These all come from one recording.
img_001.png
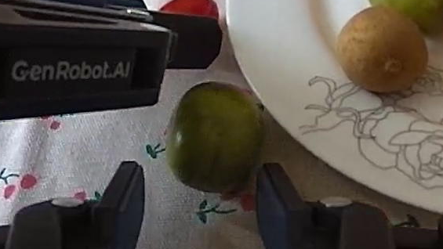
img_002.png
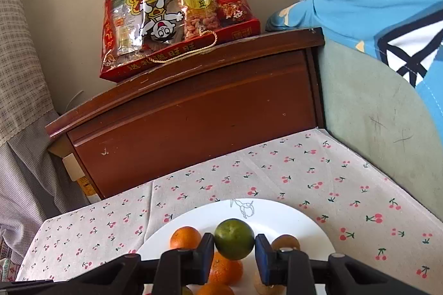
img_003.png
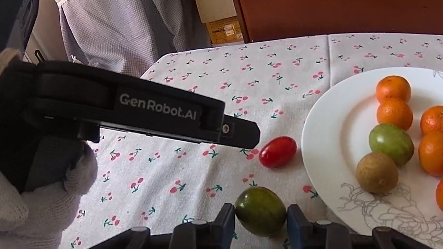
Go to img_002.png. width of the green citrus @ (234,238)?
Best guess: 2.5 centimetres.
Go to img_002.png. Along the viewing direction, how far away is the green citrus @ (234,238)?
About 13.6 centimetres from the camera.
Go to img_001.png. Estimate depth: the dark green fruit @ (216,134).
That's 15.7 centimetres.
